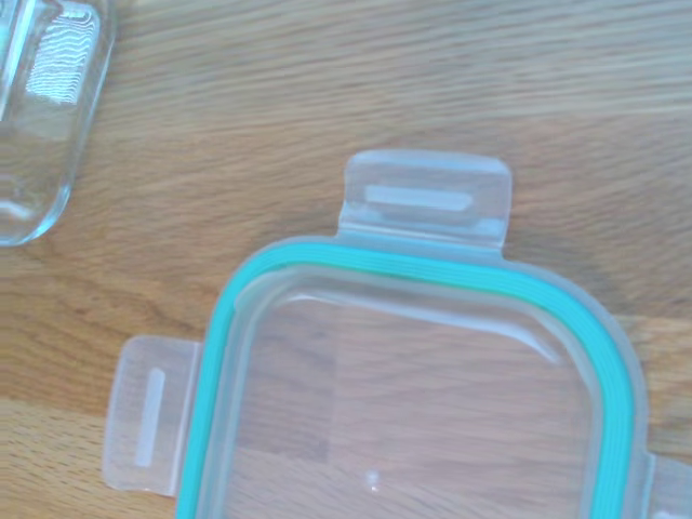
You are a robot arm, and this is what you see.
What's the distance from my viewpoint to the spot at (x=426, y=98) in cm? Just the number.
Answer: 18.9
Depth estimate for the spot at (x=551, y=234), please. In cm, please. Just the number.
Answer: 17.1
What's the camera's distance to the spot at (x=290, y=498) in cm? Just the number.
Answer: 19.6
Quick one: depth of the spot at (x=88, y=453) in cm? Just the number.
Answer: 23.3
